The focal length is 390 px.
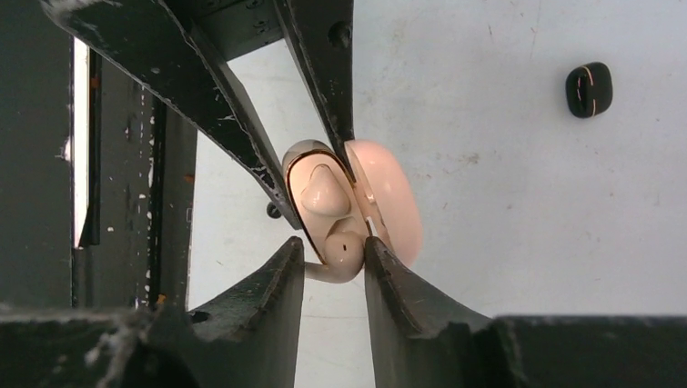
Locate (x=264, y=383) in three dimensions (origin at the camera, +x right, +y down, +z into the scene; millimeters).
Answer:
(-14, 33, 68)

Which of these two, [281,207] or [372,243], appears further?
[281,207]

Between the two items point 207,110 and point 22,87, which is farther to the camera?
point 22,87

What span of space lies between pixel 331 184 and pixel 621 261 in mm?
494

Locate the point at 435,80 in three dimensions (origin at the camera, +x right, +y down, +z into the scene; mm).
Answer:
(87, -108, 373)

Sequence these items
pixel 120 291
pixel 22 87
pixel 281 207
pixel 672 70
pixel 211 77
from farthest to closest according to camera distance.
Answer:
pixel 672 70 → pixel 120 291 → pixel 22 87 → pixel 281 207 → pixel 211 77

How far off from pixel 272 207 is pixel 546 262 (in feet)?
1.043

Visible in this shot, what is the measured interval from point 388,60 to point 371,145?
0.257 metres

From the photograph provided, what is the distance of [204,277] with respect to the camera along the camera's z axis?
0.356 meters

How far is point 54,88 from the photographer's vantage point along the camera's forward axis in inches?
11.56

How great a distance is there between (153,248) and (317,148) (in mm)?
267

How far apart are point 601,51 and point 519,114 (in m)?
0.113

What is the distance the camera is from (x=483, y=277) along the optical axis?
43.3 centimetres

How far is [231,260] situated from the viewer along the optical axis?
1.177 ft

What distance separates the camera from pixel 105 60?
300 millimetres

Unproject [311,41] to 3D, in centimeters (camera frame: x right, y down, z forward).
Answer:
(-0.9, -4.4, 11.1)

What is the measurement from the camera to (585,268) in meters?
0.467

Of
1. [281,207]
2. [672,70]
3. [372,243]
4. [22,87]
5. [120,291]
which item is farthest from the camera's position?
[672,70]

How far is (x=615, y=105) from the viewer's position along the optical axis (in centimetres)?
43.1

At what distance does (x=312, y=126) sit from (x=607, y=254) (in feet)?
1.270

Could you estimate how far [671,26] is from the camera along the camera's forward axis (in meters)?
0.428

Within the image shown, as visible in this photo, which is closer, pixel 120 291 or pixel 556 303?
pixel 120 291

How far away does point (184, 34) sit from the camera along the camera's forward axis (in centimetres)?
9.3
